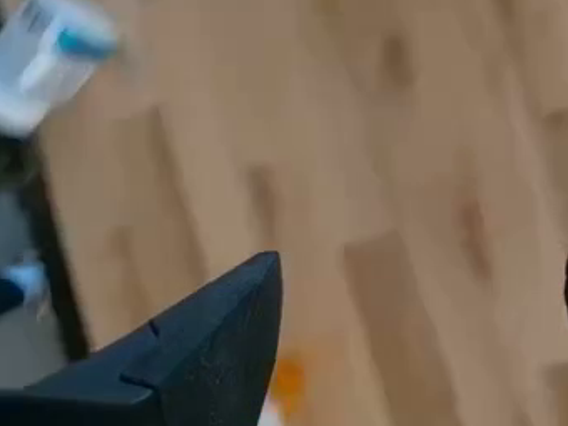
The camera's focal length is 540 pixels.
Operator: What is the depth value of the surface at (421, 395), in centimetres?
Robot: 32.7 cm.
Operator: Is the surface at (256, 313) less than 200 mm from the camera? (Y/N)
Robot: Y.
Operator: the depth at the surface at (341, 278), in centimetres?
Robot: 33.8 cm.
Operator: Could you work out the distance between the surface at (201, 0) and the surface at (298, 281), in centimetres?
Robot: 19.0 cm.
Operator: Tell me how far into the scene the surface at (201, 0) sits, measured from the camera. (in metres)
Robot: 0.355 m.
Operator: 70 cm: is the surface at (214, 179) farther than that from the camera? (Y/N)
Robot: N.
